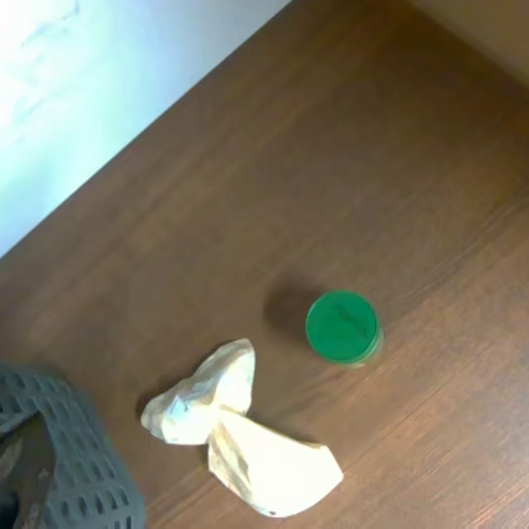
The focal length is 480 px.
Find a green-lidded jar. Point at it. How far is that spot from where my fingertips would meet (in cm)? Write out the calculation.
Where the fingertips would meet: pixel (303, 437), depth ≈ 9.5 cm
Green-lidded jar: pixel (343, 324), depth ≈ 43.6 cm
Ahead = object depth − fingertip depth = 43.6 − 9.5 = 34.1 cm
Right of the fingertips ≈ 3.6 cm
Down from the fingertips ≈ 2.1 cm
Straight-line distance = √(ahead² + right² + down²) = √(34.1² + 3.6² + 2.1²) = 34.4 cm
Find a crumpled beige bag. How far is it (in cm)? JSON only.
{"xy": [235, 432], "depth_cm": 44.9}
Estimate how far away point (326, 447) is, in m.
0.49
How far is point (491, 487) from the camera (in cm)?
44.6
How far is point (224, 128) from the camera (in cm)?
62.4
